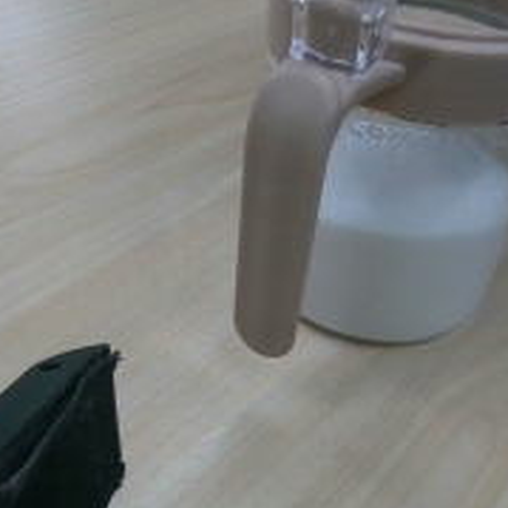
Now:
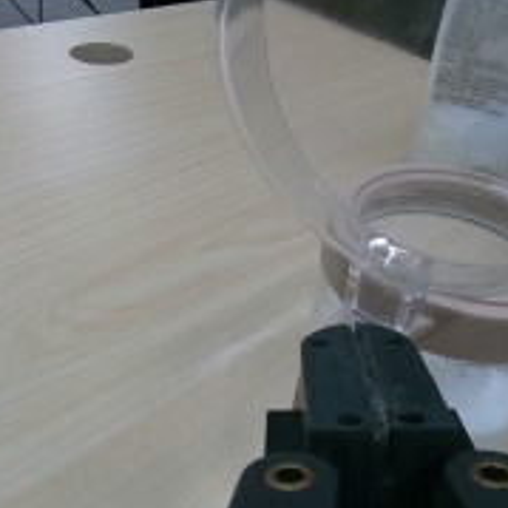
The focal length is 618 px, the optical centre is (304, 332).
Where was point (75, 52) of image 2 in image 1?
out of view
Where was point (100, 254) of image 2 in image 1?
[31, 120]
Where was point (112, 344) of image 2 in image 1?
[48, 206]
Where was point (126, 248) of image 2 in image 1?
[60, 113]
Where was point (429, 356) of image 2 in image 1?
[402, 121]
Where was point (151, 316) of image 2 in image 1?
[92, 176]
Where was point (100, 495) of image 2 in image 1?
[42, 352]
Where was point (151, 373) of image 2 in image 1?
[95, 230]
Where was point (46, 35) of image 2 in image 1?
out of view
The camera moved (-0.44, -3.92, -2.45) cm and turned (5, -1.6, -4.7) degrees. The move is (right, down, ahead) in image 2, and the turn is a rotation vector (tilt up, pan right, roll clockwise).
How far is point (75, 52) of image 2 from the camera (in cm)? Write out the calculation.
Match in image 1: out of view, so can't triangulate
Depth ≈ 48.2 cm
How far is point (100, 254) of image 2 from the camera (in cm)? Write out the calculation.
Match in image 1: (31, 120)
Lens distortion: small
Corrected for the turn = (31, 120) rotated by (-5, 1.6, 4.7) degrees = (74, 161)
Shift in y = 161 - 254 = -93 px
Pixels from centre = 161 - 332 = -171 px
Depth = (focal length · move down - pixels from centre · move ahead) / shift = (618 · (-3.92) - (-171) · (-2.45)) / (-93) = (-2422.56 - 418.95) / (-93) = -2841.51 / (-93) = 30.6 cm
